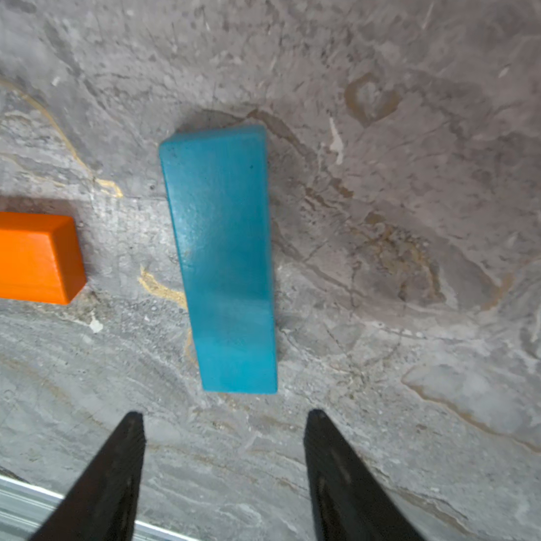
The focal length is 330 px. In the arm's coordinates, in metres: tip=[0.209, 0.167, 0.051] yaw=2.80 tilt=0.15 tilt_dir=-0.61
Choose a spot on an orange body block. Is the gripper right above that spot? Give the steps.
Orange body block: at (4, 255)
Where the gripper would land: (241, 360)
Error right in the picture ≈ -0.086 m
Error up in the picture ≈ 0.034 m
Picture right, in the arm's axes = (cos(yaw), sin(yaw)) = (cos(2.80), sin(2.80)) = (-0.942, 0.335)
Picture up, in the arm's axes = (-sin(yaw), cos(yaw)) = (-0.335, -0.942)
Move = error right · picture right + error up · picture up = -0.086 · (-0.942, 0.335) + 0.034 · (-0.335, -0.942) = (0.070, -0.061) m
New position = tip + move = (0.209, 0.167) + (0.070, -0.061) = (0.279, 0.106) m
Distance to move = √(0.070² + (-0.061)²) = 0.093 m
Lined up (within 0.02 m)? 0.093 ≥ 0.02, so no
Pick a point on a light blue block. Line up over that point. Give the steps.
Light blue block: at (215, 161)
Where the gripper would land: (241, 360)
Error right in the picture ≈ -0.009 m
Error up in the picture ≈ 0.068 m
Picture right, in the arm's axes = (cos(yaw), sin(yaw)) = (cos(2.80), sin(2.80)) = (-0.942, 0.335)
Picture up, in the arm's axes = (-sin(yaw), cos(yaw)) = (-0.335, -0.942)
Move = error right · picture right + error up · picture up = -0.009 · (-0.942, 0.335) + 0.068 · (-0.335, -0.942) = (-0.014, -0.067) m
New position = tip + move = (0.209, 0.167) + (-0.014, -0.067) = (0.195, 0.100) m
Distance to move = √((-0.014)² + (-0.067)²) = 0.068 m
Lined up already (within 0.02 m)? 0.068 ≥ 0.02, so no
